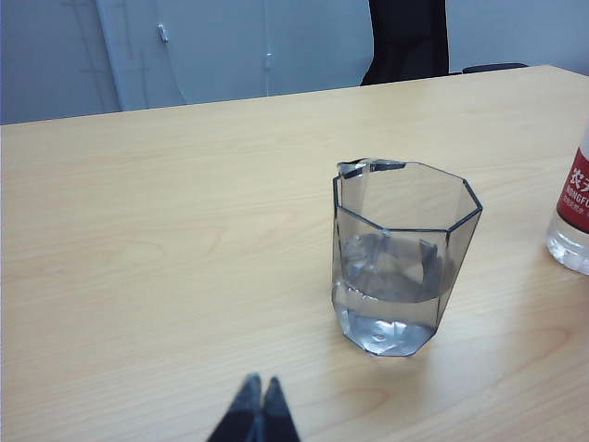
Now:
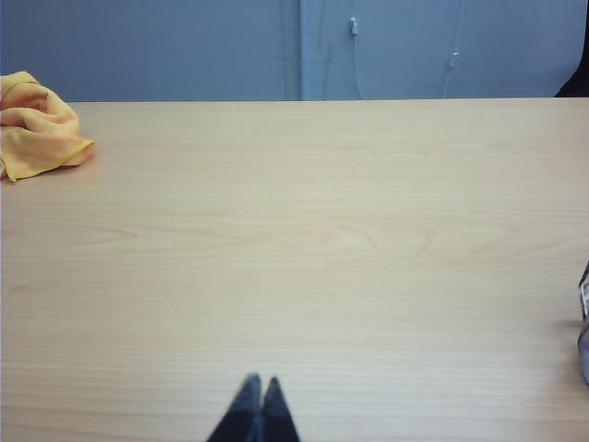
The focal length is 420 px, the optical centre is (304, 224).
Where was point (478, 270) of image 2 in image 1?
[261, 257]
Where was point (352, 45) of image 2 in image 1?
[166, 51]
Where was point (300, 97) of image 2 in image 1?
[121, 109]
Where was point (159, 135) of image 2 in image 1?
out of view
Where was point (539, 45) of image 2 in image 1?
[340, 42]
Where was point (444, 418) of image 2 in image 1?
[220, 404]
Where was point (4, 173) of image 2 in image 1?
out of view
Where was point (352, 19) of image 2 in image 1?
[160, 26]
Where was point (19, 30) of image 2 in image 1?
out of view
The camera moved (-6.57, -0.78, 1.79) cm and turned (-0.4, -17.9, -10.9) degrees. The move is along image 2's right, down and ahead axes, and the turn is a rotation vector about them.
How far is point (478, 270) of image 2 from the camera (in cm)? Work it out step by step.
Same point in image 1: (261, 257)
Lens distortion: small
With the camera's turn undone = (261, 257) rotated by (0.4, 17.9, 10.9) degrees = (388, 258)
Shift in x = 388 - 478 = -90 px
Pixels from centre = 388 - 304 = 84 px
Depth = (focal length * move right - pixels from centre * move ahead) / shift = (420 * (-6.57) - 84 * 1.79) / (-90) = (-2759.4 - 150.36) / (-90) = -2909.76 / (-90) = 32.3 cm
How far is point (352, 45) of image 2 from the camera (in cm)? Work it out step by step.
Same point in image 1: (166, 51)
Lens distortion: small
With the camera's turn undone = (166, 51) rotated by (0.4, 17.9, 10.9) degrees = (335, 44)
Shift in x = 335 - 352 = -17 px
Pixels from centre = 335 - 304 = 31 px
Depth = (focal length * move right - pixels from centre * move ahead) / shift = (420 * (-6.57) - 31 * 1.79) / (-17) = (-2759.4 - 55.49) / (-17) = -2814.89 / (-17) = 165.6 cm
